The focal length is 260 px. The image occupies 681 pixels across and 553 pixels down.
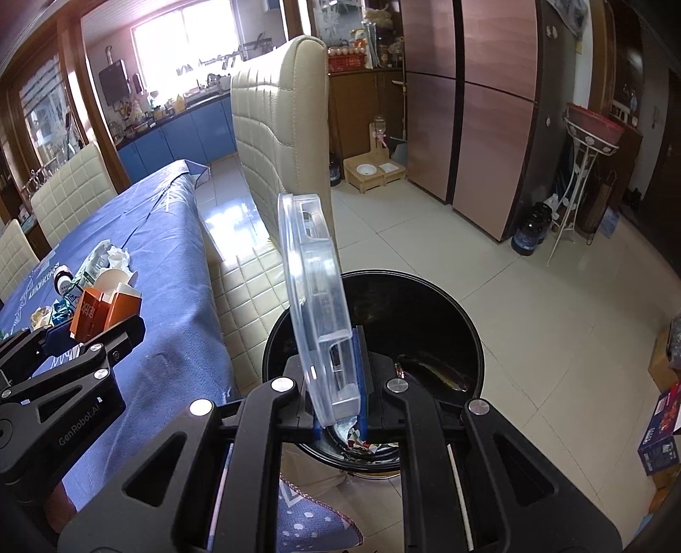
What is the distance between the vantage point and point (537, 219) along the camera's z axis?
109.6cm

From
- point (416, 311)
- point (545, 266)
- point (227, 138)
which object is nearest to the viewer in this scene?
point (416, 311)

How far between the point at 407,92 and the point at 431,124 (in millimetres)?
276

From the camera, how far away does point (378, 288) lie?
1.044 ft

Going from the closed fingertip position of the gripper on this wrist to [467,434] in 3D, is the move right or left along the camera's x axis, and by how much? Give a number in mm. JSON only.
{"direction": "right", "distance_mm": 36}

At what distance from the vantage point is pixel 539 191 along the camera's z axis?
111.6 cm

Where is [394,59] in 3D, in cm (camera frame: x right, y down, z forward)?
(38.8, -151.9, 137.6)

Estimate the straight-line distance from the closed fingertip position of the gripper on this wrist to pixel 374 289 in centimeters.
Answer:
19.6

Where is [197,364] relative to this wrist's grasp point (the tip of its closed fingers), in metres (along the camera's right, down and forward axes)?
(-0.118, 0.038, 0.054)

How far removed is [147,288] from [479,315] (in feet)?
3.680

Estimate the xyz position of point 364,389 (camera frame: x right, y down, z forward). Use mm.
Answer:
(8, 38, 79)

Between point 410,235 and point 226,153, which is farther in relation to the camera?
point 226,153

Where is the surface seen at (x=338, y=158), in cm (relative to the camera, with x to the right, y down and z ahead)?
(-1.1, -82.2, 176.7)

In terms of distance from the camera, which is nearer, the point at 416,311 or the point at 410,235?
the point at 416,311

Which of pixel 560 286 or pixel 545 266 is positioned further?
pixel 545 266

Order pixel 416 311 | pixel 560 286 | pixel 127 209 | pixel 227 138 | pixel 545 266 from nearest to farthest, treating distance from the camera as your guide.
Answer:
pixel 416 311
pixel 127 209
pixel 560 286
pixel 545 266
pixel 227 138

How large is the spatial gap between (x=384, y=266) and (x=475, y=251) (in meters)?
0.505

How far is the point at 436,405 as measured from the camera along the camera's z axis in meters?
0.068

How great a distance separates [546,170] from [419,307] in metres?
1.394

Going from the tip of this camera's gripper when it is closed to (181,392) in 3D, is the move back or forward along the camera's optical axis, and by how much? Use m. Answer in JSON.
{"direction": "forward", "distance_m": 0.030}

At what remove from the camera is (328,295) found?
0.249ft

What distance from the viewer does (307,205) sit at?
87mm

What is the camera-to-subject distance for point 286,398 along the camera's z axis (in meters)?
0.075

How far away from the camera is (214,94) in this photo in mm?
2460

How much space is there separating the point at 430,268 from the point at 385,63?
1.472 m

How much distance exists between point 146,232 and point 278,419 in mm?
400

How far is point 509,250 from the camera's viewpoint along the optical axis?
1223 millimetres
